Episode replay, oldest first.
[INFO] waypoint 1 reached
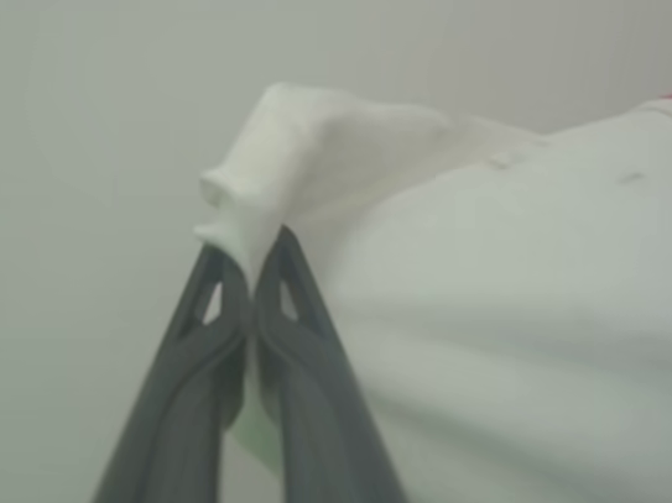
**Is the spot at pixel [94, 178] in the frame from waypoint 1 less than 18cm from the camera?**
no

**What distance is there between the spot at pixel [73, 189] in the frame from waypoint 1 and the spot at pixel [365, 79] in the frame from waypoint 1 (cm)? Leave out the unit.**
16.8

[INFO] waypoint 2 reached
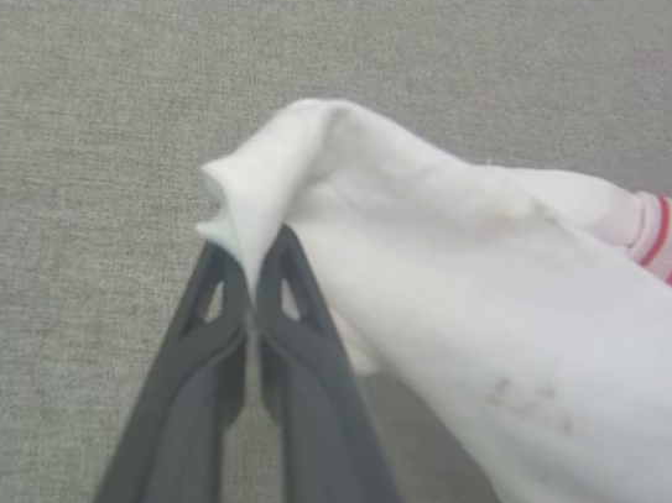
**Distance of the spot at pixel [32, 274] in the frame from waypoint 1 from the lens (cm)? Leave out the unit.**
32.2

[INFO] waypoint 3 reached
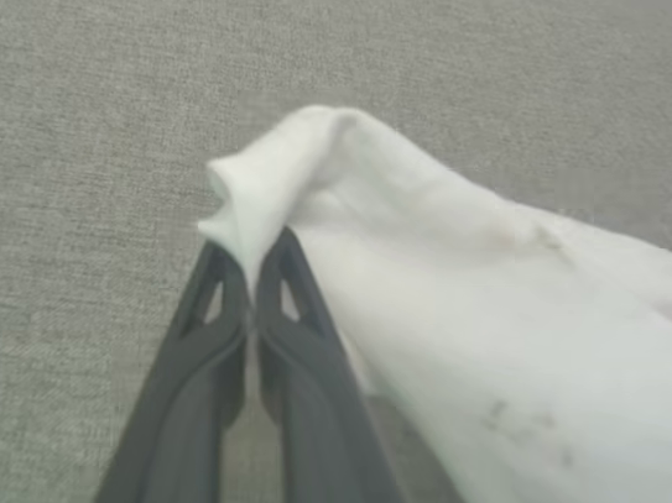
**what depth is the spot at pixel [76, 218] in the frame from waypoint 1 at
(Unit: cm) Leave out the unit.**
31.8

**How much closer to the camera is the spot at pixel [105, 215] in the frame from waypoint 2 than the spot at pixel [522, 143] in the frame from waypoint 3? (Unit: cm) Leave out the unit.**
5.1

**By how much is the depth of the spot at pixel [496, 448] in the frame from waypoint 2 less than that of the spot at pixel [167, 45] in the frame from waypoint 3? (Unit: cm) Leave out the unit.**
9.6

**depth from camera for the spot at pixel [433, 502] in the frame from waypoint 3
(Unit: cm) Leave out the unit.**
14.6

